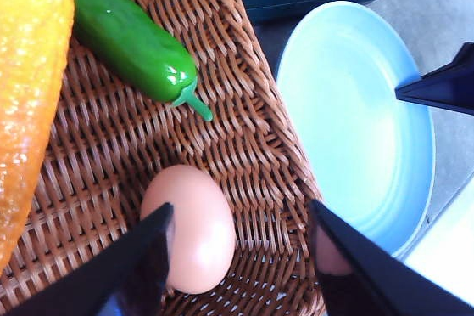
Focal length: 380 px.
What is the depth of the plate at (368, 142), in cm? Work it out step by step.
Actual size ≈ 20.9 cm
Edges: (319, 7), (412, 238)
Size in pixels = √((412 - 319)² + (238 - 7)²) = 249 px
Distance from the camera = focal length × actual size / size in pixels = 380 × 20.9 / 249 = 31.9 cm
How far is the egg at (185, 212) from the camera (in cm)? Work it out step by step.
Actual size ≈ 6.0 cm
Edges: (168, 167), (213, 287)
Size in pixels = √((213 - 168)² + (287 - 167)²) = 128 px
Distance from the camera = focal length × actual size / size in pixels = 380 × 6.0 / 128 = 17.8 cm
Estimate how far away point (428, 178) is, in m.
0.36
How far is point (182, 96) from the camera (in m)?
0.20
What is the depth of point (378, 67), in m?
0.37
